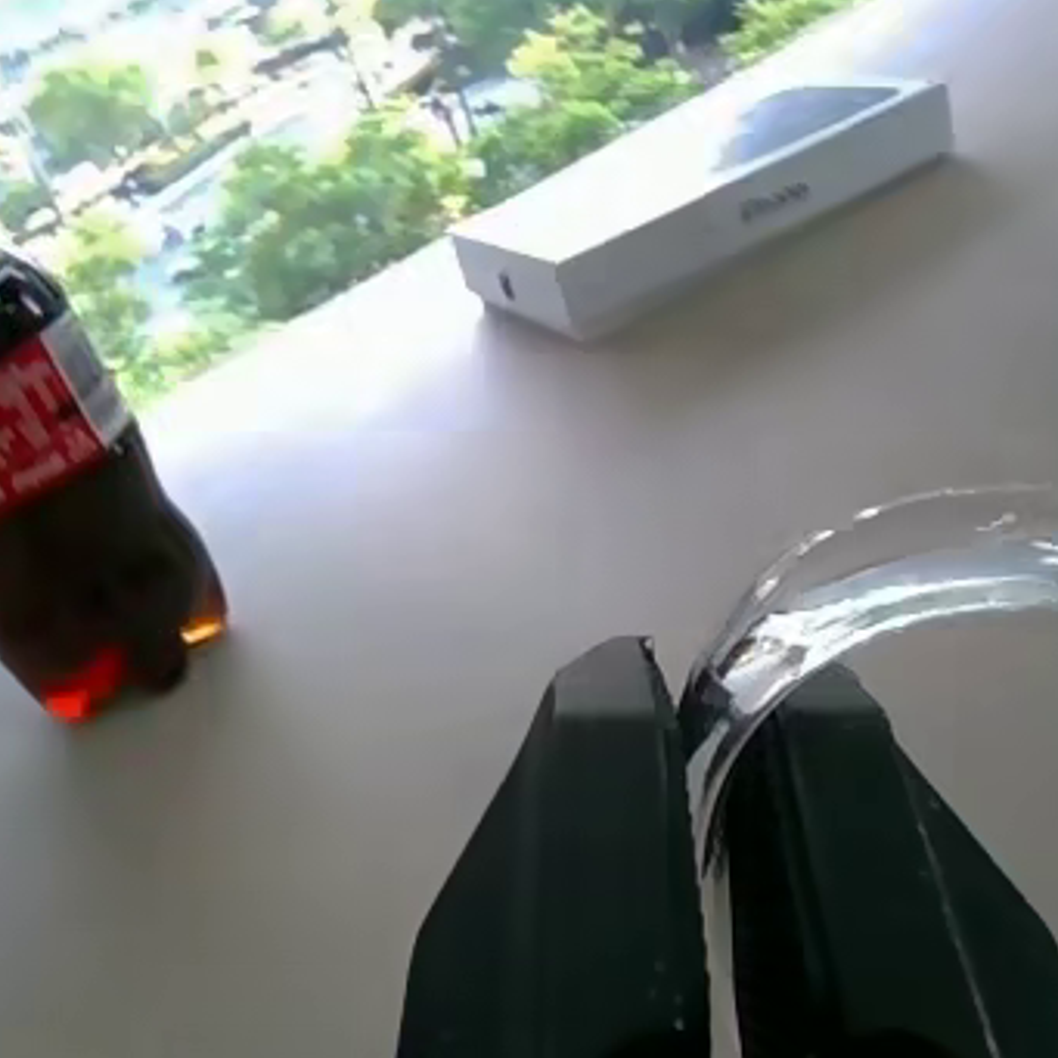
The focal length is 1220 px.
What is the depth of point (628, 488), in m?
0.322
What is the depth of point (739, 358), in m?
0.372
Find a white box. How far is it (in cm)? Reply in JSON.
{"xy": [712, 203], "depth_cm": 41.8}
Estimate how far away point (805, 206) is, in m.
0.437
